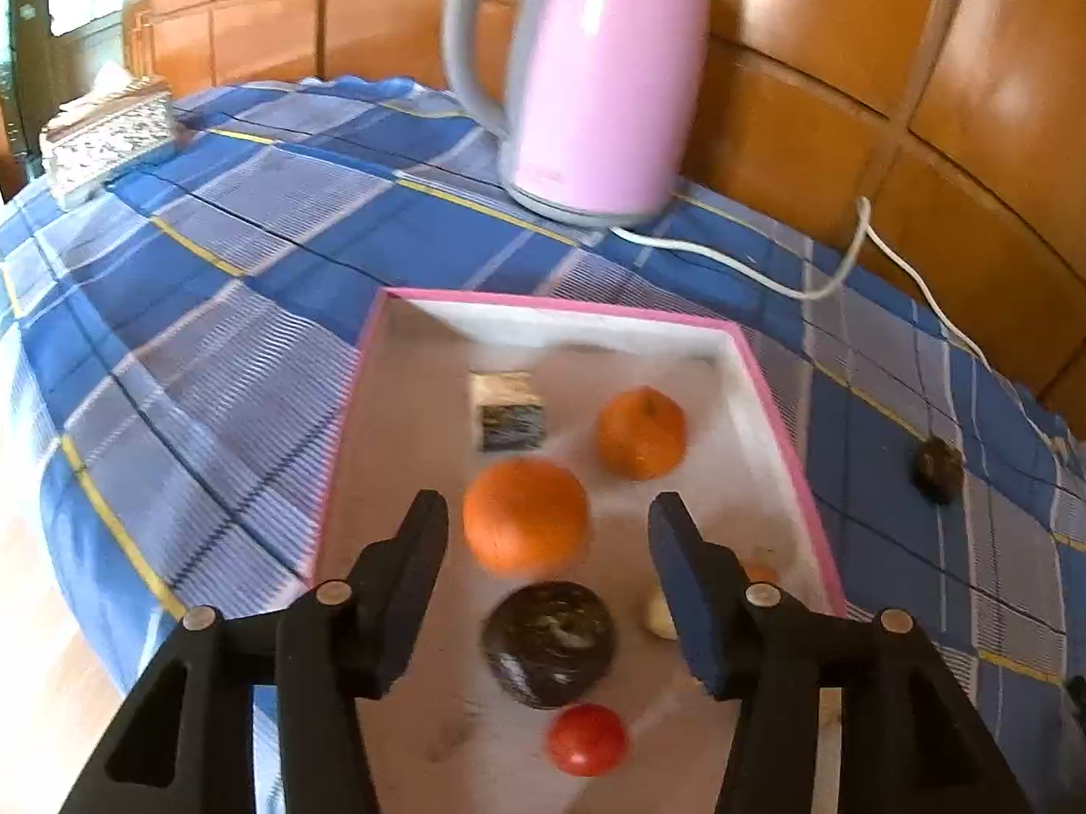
After turning the picture upside down, would the pink kettle end up nearer the top edge than the small red fruit at pixel x=587, y=738?
No.
From which side should air be blown at the checked cloth at pixel x=257, y=270 to move it away from the photo's middle, right or left?
Right.
If a grayscale depth render shows close things white and distant things black, which would be blacker, the pink kettle or the small red fruit at pixel x=587, y=738?
The pink kettle.
